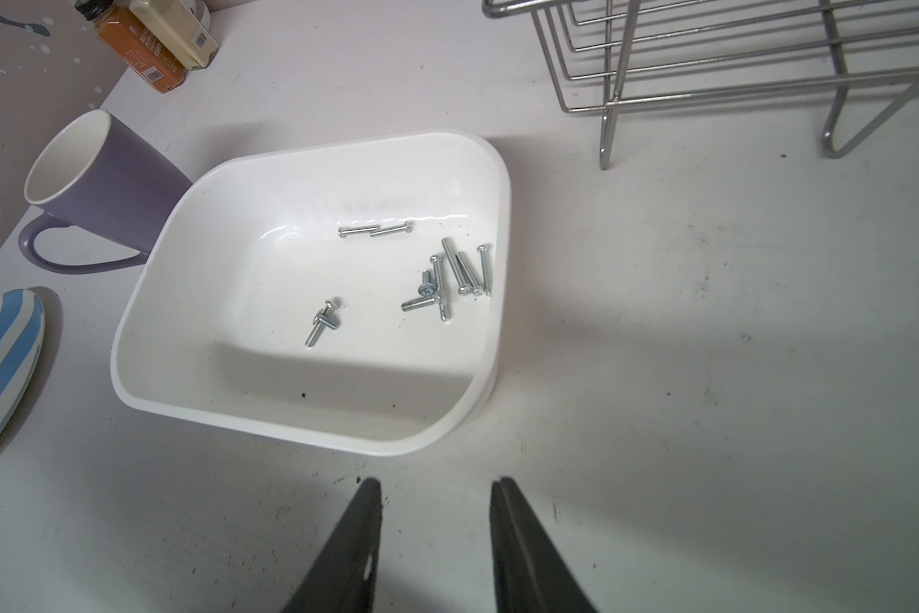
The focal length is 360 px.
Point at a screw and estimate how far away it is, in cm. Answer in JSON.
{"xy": [365, 228], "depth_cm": 27.6}
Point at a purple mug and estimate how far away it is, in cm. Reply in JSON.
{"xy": [103, 184], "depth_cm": 25.4}
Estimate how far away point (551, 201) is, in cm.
23.9
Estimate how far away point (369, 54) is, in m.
0.374
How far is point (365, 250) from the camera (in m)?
0.271
